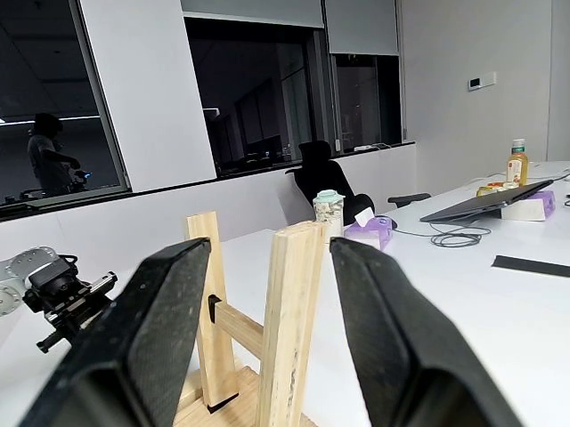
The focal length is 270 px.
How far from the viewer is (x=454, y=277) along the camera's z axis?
1.707 feet

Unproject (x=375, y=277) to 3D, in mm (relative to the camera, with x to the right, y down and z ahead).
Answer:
(25, 12, 69)

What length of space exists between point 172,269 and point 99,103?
1713mm

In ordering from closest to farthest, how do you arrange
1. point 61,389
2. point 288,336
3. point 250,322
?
point 61,389 → point 288,336 → point 250,322

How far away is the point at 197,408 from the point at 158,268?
11.97 inches

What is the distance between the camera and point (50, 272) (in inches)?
10.88

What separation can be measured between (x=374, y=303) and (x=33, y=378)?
23.43 inches

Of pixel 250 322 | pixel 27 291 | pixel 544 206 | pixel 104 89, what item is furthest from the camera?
pixel 104 89

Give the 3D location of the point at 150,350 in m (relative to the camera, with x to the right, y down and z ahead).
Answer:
(-0.028, 0.027, 0.061)

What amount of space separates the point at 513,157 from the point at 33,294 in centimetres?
142.7

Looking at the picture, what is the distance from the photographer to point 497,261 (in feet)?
1.803

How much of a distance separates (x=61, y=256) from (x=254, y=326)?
0.246 meters

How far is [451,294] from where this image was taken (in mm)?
470

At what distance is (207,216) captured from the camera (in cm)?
29.6

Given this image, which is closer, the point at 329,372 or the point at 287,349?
the point at 287,349

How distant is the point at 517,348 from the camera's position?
1.103ft

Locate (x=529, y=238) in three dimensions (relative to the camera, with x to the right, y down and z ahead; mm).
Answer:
(589, 22, 630)

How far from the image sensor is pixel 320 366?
0.361 m

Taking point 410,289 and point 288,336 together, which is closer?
point 410,289

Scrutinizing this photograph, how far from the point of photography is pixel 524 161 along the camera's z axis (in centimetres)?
102.5

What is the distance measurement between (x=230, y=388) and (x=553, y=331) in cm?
42.3

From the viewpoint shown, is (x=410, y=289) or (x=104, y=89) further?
(x=104, y=89)

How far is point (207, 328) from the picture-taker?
0.288 meters
